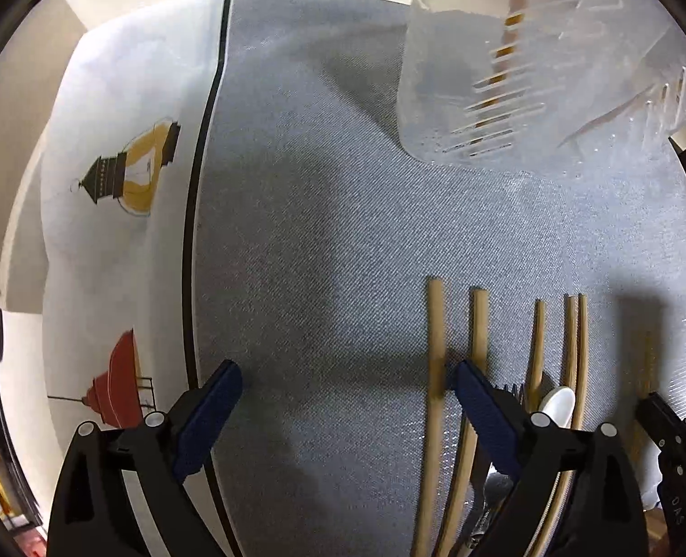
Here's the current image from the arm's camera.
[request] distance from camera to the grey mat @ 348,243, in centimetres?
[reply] approx. 12.1 centimetres
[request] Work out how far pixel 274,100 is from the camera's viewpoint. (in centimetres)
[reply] approx. 13.6 centimetres
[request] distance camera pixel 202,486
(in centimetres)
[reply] approx. 9.9 centimetres
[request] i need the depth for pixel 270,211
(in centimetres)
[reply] approx. 12.4 centimetres
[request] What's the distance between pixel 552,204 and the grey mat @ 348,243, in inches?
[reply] approx. 4.7 inches
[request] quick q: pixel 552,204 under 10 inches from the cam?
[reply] yes
